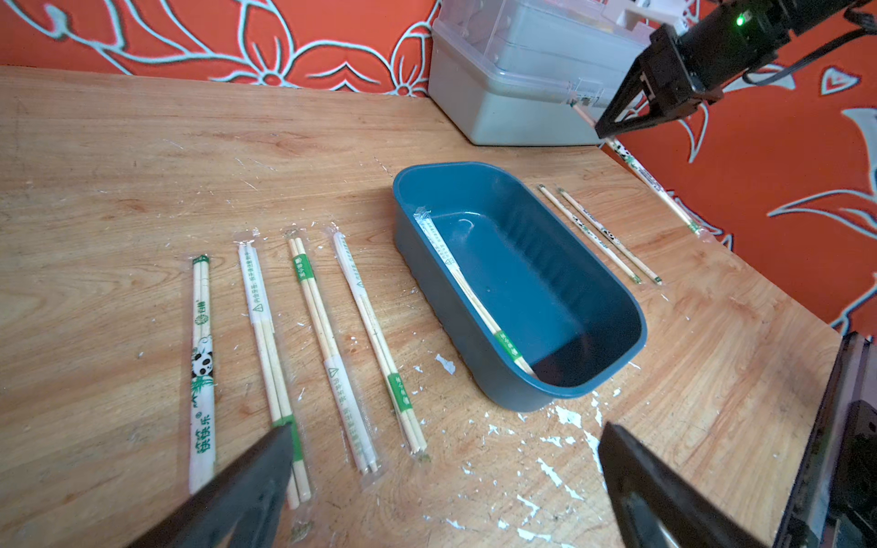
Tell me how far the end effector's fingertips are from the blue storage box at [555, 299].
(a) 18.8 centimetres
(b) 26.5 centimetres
b
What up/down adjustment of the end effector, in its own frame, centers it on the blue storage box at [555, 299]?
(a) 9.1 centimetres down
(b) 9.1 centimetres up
a
